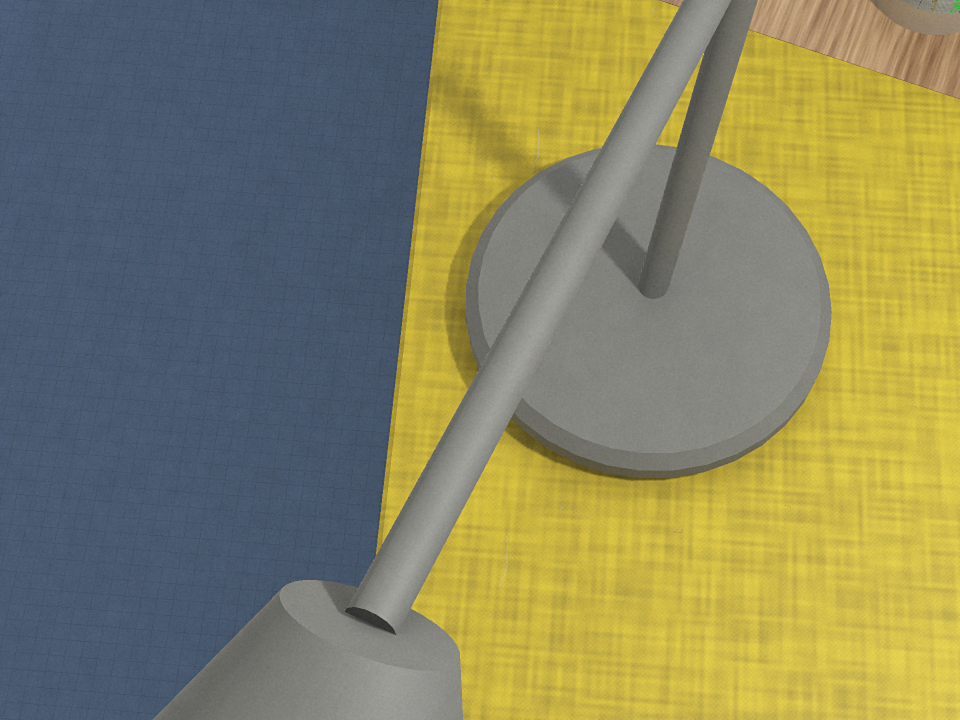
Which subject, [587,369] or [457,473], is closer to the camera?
[457,473]

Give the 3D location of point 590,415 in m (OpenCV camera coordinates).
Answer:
(0.041, 0.021, 0.581)

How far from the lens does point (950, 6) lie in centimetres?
65.4

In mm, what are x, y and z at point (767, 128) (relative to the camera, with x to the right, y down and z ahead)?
(120, -97, 654)

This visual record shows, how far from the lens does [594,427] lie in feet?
1.901

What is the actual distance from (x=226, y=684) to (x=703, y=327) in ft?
1.061

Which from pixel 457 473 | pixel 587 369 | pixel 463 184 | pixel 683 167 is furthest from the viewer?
pixel 463 184

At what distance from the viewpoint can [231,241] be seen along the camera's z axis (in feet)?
4.634

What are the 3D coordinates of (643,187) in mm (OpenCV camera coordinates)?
(65, -69, 622)

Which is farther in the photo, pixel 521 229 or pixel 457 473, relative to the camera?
pixel 521 229

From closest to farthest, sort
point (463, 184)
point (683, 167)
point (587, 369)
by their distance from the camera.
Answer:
point (683, 167)
point (587, 369)
point (463, 184)

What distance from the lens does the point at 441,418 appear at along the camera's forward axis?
601mm

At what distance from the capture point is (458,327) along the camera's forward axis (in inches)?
24.29

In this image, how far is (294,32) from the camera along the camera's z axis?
1507mm

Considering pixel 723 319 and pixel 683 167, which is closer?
pixel 683 167

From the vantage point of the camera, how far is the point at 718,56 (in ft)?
1.687

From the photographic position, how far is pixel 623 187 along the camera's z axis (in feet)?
1.285

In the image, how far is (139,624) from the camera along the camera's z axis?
1266 millimetres

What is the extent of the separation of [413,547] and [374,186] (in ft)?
3.695

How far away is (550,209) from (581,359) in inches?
2.60

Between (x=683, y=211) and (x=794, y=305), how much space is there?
0.066 m

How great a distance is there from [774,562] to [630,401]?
7.9 centimetres

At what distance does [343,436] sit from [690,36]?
94.2 centimetres
